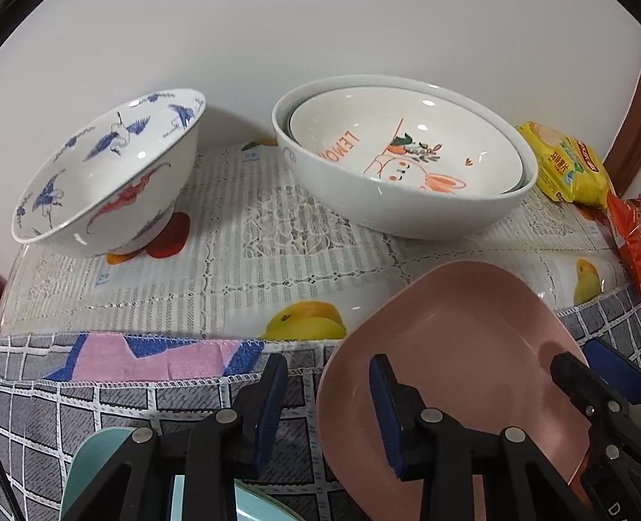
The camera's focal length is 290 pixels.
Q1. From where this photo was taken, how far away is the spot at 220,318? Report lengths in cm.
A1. 16.0cm

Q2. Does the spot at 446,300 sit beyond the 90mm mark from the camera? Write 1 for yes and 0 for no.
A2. 1

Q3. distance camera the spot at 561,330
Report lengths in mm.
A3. 115mm

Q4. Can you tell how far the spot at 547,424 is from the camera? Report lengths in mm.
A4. 102mm

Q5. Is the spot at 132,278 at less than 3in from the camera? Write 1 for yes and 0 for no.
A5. 0

